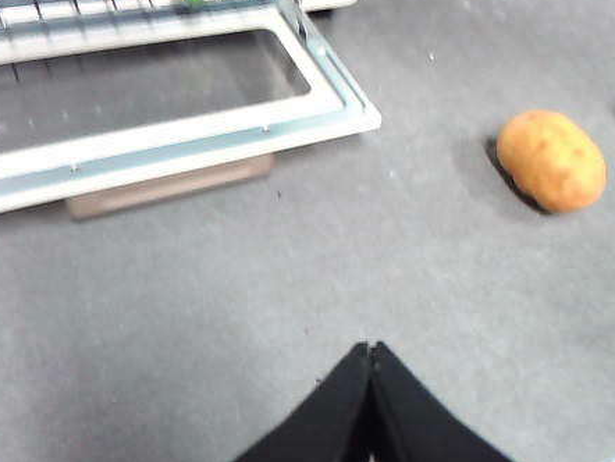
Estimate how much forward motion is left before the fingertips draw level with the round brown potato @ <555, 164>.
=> roughly 34.3 cm
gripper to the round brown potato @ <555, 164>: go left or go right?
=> right
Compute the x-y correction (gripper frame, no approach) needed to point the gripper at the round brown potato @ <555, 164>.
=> right: 13.4 cm / down: 4.1 cm
